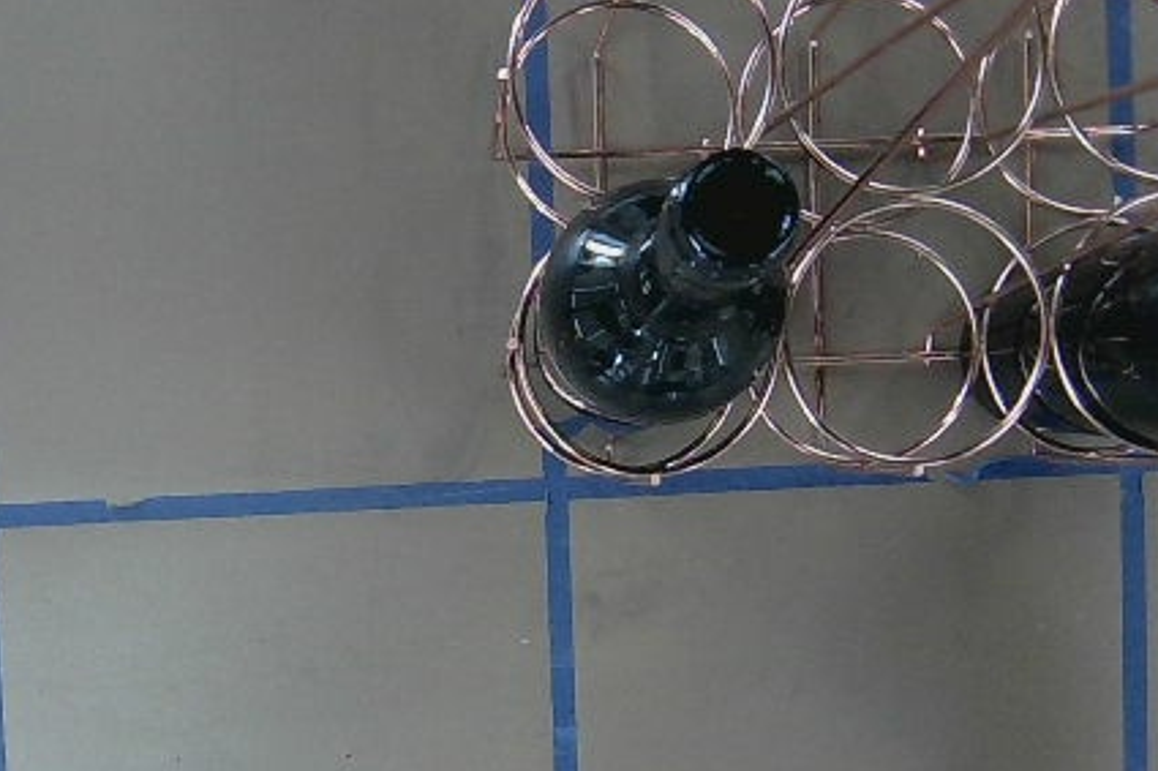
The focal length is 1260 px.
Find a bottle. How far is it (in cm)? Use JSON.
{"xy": [715, 224], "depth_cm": 26.9}
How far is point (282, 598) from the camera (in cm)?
53.2
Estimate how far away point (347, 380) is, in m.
0.526
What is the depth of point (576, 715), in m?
0.531
